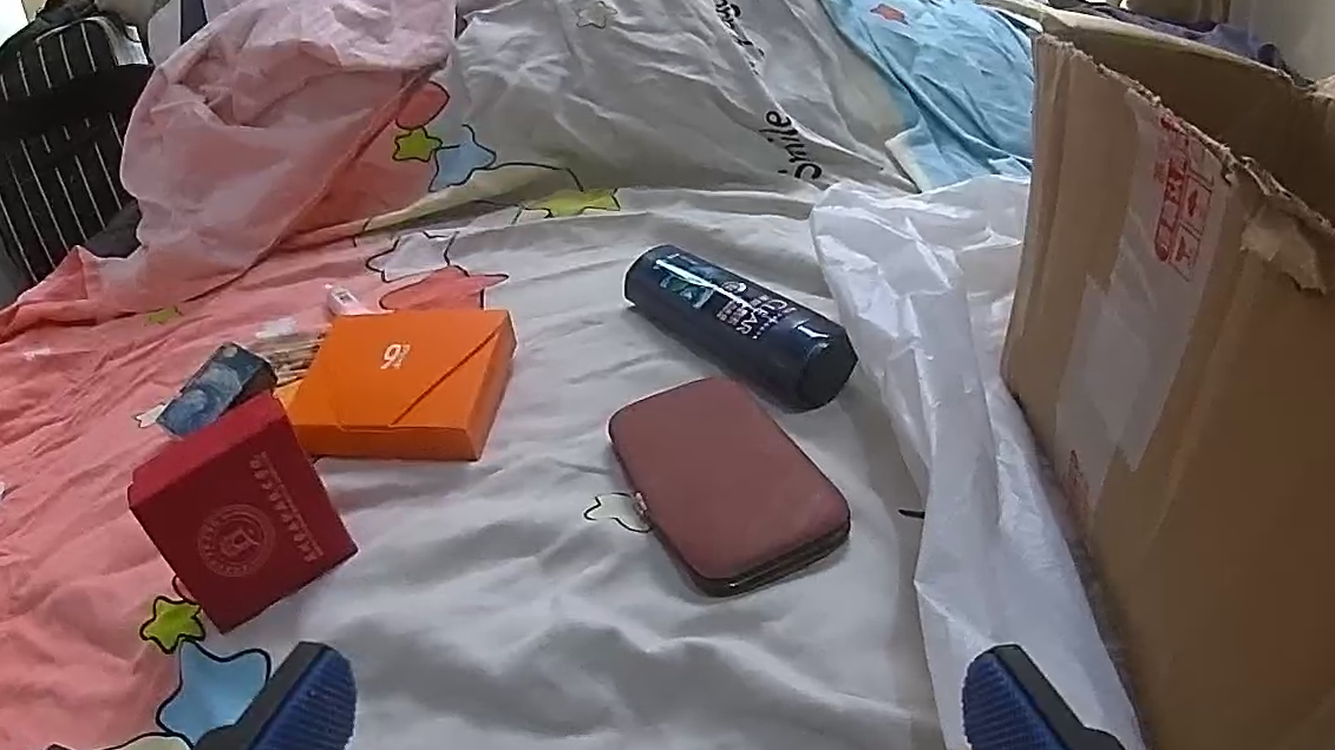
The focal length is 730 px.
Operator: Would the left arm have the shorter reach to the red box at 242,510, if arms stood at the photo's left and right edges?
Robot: yes
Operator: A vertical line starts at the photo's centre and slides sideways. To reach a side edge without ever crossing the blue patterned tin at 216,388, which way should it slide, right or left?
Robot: right
